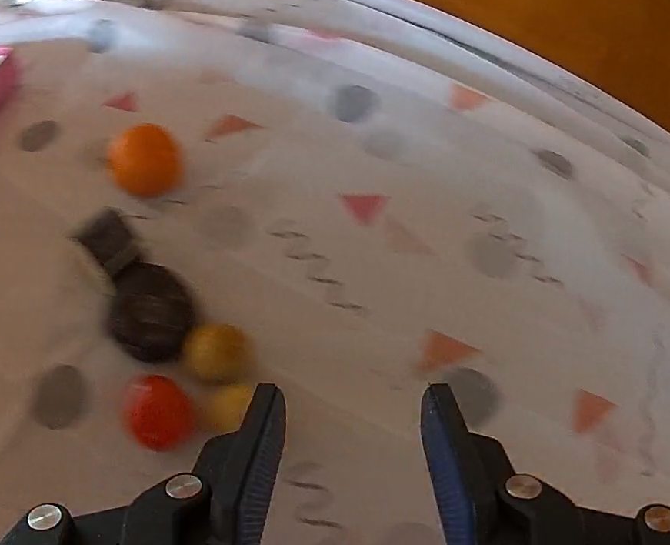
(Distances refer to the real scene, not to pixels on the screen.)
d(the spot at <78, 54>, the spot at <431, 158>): 296 mm
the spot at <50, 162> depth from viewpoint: 255 mm
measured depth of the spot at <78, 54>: 319 mm
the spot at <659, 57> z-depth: 286 mm
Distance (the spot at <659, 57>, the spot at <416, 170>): 237 mm
